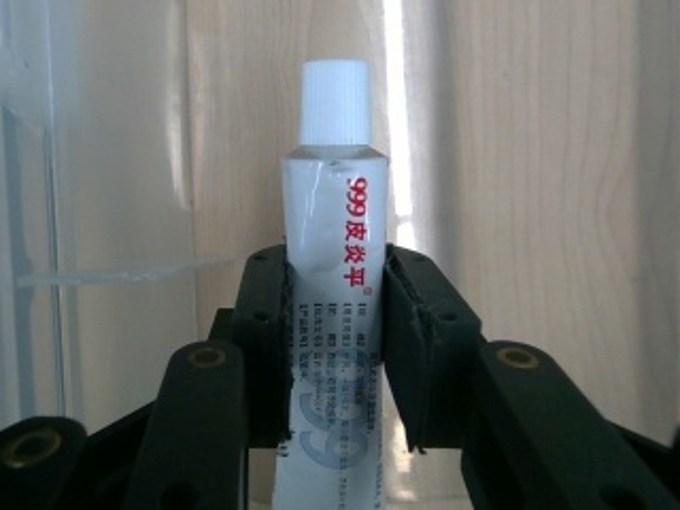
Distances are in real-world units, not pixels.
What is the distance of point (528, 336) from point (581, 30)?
112 mm

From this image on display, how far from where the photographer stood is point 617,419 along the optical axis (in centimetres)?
18.1

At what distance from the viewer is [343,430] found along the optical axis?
3.78 inches

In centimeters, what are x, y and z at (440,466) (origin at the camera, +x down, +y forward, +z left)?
(7.9, 17.6, -3.7)

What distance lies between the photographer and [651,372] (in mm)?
181

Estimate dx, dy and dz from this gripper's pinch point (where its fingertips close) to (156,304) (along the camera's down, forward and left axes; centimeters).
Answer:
(1.2, 5.1, 6.5)

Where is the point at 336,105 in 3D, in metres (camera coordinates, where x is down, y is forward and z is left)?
(-0.030, 0.092, 0.001)

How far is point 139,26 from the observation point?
158 millimetres

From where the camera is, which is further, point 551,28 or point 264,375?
point 551,28

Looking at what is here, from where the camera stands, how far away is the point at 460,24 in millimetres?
169

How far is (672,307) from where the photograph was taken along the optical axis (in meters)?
0.181

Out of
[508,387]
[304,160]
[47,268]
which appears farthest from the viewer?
[47,268]

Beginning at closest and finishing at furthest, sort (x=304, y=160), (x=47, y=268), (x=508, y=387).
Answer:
(x=508, y=387) < (x=304, y=160) < (x=47, y=268)

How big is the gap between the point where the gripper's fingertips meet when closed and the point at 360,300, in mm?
19

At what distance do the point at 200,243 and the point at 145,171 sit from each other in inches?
1.29

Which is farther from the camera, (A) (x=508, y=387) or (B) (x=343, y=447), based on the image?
(B) (x=343, y=447)

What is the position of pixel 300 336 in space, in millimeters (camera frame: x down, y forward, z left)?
(17, 95, 8)

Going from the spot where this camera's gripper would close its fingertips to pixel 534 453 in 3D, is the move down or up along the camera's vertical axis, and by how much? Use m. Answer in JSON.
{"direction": "down", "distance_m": 0.016}

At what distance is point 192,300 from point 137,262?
2.4cm

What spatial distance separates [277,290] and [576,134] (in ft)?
0.464

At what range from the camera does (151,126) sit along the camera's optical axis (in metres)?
0.160

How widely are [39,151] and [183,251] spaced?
0.063 m

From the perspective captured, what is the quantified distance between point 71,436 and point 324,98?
0.238 ft

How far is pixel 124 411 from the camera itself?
0.165 m

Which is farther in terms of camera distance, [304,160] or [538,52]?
[538,52]

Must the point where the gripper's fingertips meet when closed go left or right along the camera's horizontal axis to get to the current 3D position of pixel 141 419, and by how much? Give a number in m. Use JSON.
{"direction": "left", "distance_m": 0.028}

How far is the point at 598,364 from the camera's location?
17.9 centimetres
